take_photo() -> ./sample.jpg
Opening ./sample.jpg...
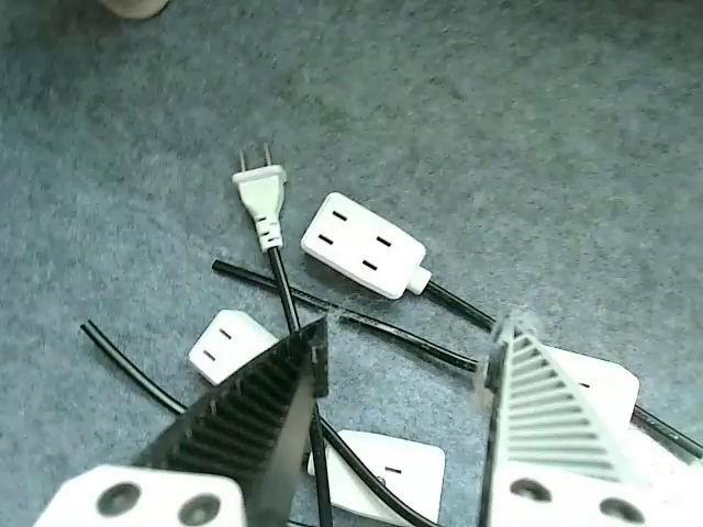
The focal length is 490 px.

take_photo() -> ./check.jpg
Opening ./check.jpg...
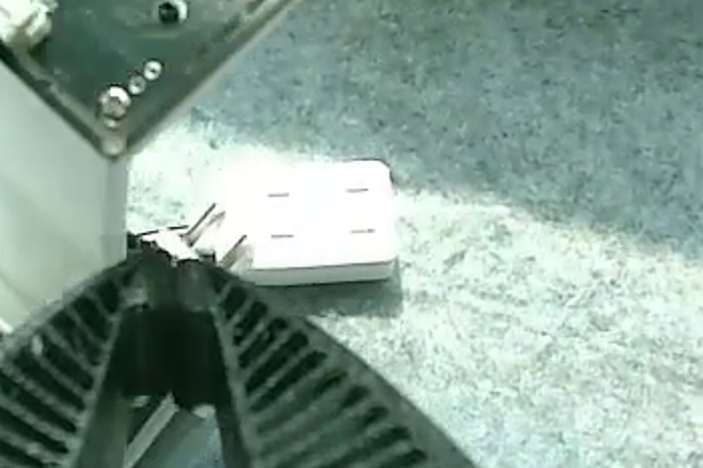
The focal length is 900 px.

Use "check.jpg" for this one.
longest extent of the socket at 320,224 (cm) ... 5.6
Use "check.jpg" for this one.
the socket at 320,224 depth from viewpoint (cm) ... 25.0
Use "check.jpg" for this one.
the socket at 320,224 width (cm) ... 3.3
